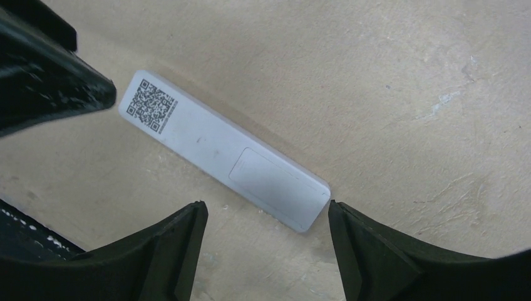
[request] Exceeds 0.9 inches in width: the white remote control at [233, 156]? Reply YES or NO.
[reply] YES
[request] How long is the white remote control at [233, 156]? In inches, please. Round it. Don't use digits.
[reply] six inches
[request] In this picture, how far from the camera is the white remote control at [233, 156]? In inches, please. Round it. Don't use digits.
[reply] seven inches
